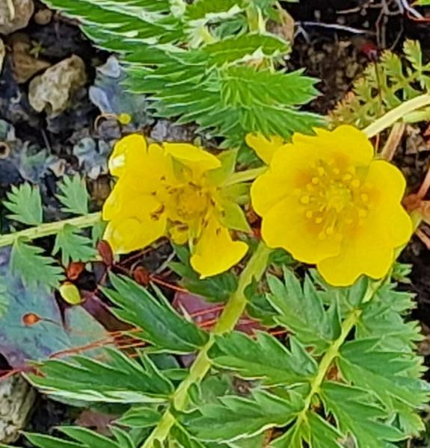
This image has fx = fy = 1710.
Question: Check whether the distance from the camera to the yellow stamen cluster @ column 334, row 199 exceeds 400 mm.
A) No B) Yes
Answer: A

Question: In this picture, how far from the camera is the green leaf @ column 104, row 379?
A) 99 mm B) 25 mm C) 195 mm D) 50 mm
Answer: C

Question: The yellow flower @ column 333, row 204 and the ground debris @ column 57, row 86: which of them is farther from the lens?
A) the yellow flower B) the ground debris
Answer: B

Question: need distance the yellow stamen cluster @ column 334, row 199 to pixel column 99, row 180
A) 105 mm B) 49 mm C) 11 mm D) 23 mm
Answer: B

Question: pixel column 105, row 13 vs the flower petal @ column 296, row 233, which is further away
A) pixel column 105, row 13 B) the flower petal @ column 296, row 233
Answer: B

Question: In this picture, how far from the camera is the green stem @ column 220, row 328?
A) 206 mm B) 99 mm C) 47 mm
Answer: A

